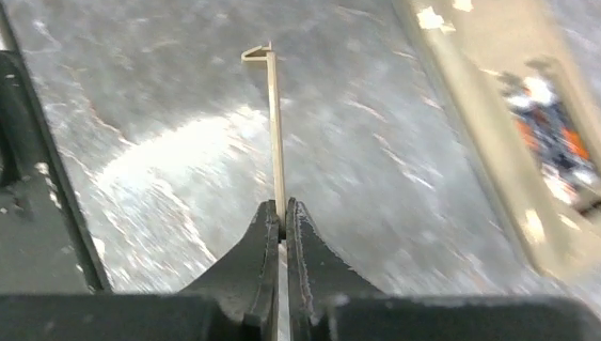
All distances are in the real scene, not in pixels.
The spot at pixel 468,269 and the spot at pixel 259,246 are 11.5 cm apart.
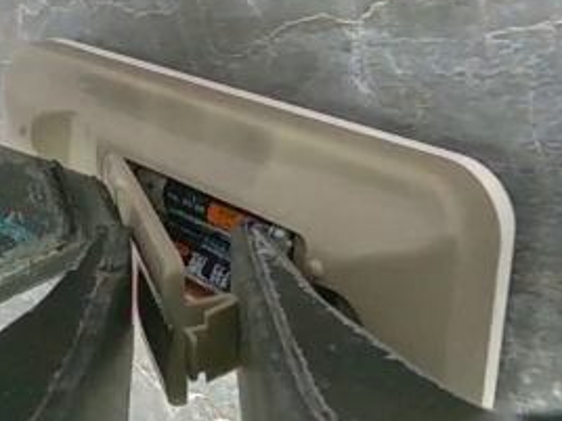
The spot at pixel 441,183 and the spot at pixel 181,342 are 4.6 cm apart.
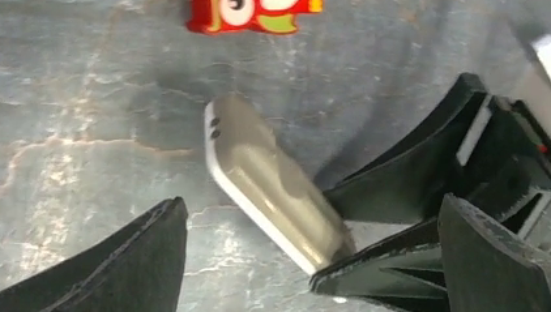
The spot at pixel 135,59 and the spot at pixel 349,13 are 13.1 cm apart.
